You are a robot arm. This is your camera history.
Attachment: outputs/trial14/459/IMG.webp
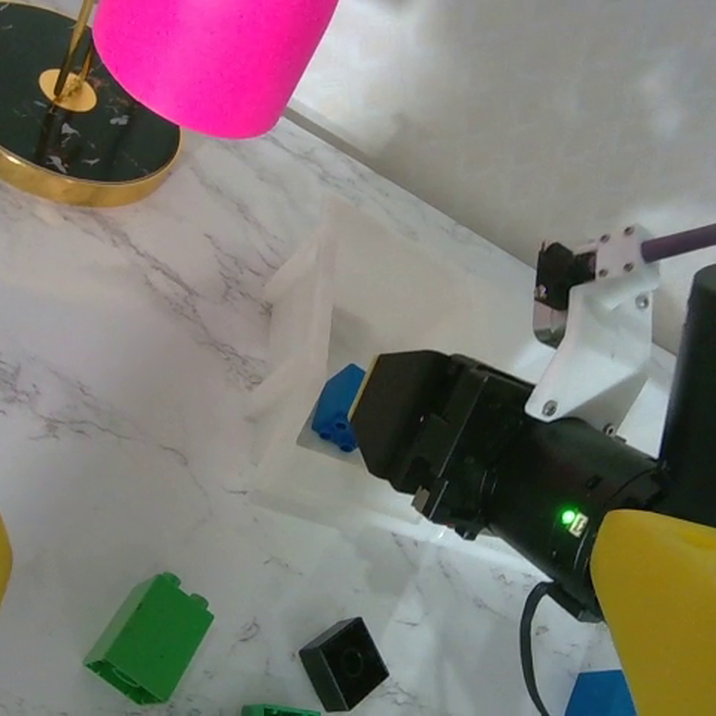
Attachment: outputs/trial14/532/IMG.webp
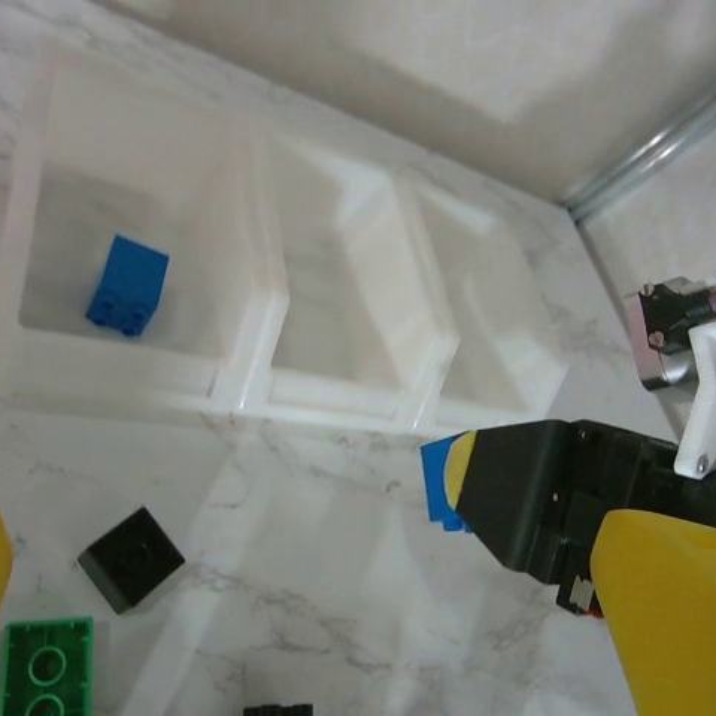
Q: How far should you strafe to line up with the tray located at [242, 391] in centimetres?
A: 3.2 cm left
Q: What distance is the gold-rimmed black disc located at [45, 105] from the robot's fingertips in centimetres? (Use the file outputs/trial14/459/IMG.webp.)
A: 35.1 cm
